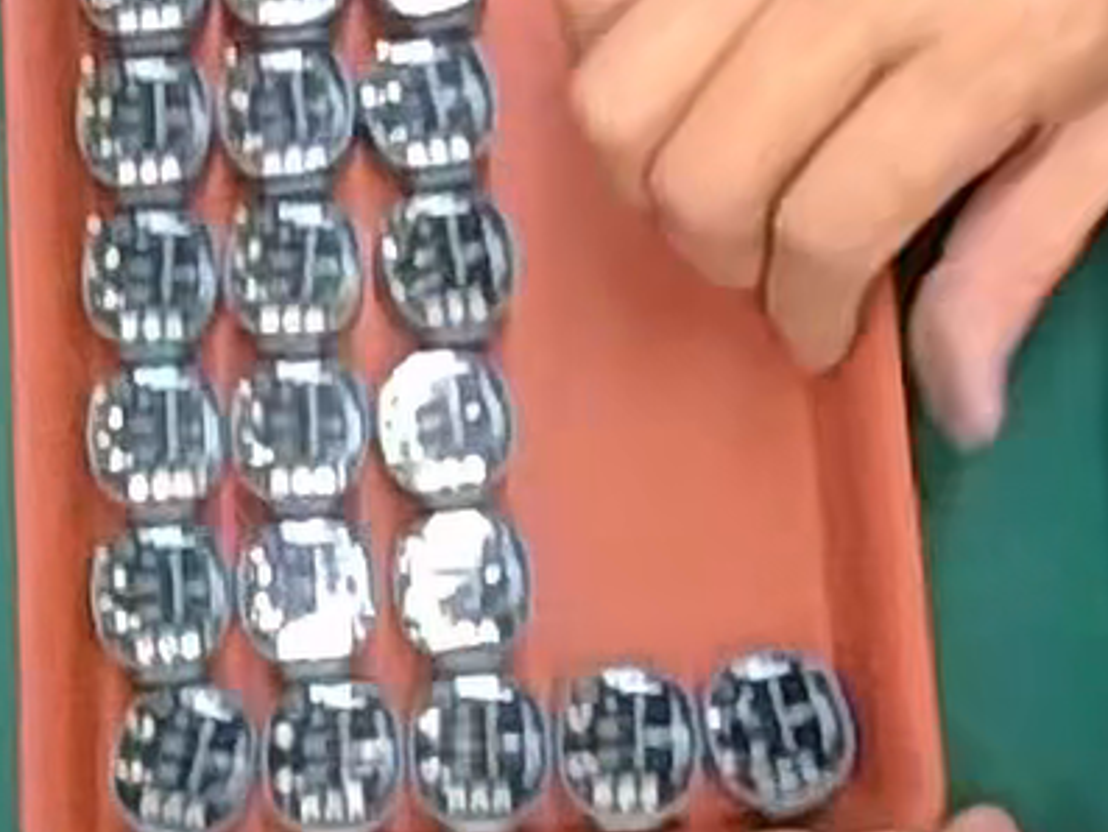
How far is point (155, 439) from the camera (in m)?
0.379
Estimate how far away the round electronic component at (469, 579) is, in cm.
37.5
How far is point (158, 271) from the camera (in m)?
0.382
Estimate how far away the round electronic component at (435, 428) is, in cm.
38.0
